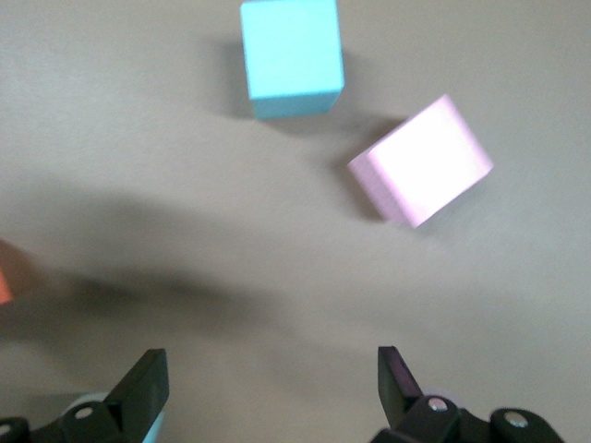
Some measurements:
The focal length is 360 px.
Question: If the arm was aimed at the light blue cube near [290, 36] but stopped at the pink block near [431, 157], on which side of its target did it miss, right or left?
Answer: Right

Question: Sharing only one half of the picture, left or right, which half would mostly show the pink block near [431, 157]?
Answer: Right

